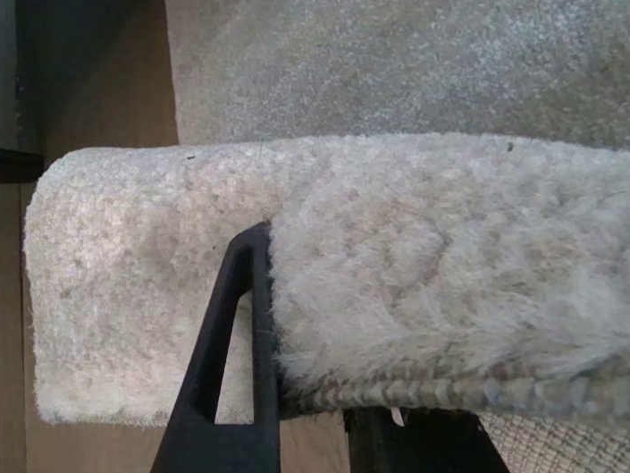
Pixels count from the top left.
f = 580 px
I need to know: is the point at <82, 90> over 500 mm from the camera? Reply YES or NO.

YES.

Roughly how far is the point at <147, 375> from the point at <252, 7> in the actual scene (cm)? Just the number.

29.6

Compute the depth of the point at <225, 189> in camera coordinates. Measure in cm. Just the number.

13.6

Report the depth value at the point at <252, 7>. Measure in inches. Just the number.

14.6

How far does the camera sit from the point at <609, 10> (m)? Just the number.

0.205

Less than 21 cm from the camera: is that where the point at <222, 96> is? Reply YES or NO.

NO.

